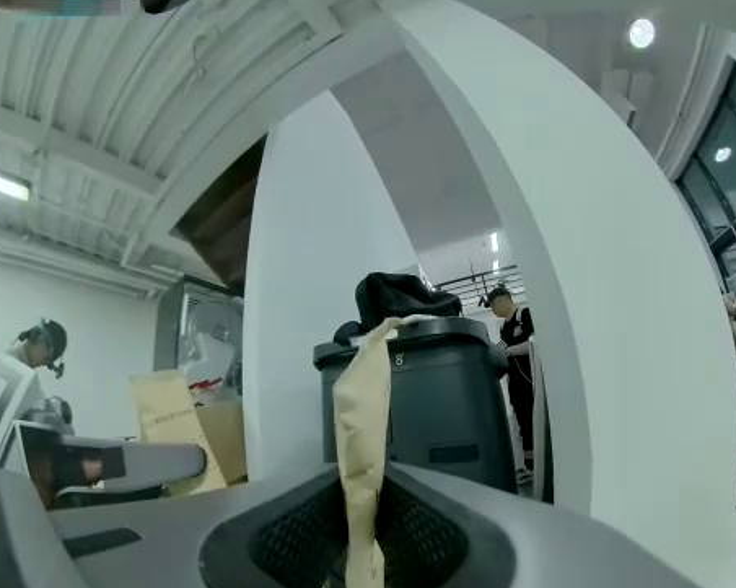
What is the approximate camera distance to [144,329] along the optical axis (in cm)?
238.4

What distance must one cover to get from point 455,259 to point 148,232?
6010mm

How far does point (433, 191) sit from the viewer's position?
494.2 centimetres

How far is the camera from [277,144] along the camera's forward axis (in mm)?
1162

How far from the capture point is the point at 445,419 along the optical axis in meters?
0.51

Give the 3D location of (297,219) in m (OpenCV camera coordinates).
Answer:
(-0.331, -0.361, 1.144)

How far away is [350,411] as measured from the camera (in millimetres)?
83

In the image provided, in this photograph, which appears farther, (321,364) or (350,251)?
(350,251)

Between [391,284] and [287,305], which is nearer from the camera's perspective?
[391,284]

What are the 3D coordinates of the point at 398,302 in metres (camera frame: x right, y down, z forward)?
(0.090, 0.023, 0.730)

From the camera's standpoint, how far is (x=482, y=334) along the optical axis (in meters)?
0.58

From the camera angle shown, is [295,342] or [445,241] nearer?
[295,342]

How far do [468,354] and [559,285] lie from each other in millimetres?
378

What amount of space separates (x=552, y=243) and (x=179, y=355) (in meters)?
1.67

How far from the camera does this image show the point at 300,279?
1.04m

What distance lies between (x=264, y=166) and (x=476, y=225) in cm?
566.1

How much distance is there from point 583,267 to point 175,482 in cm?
40.8

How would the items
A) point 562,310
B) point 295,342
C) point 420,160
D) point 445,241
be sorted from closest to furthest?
1. point 562,310
2. point 295,342
3. point 420,160
4. point 445,241

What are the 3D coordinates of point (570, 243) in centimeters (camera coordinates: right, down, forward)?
(21.9, -6.3, 22.7)

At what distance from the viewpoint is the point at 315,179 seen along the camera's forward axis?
140.7cm

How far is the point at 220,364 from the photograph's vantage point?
1.39m

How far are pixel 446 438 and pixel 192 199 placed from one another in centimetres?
214.7

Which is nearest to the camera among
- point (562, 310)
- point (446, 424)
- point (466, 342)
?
point (562, 310)
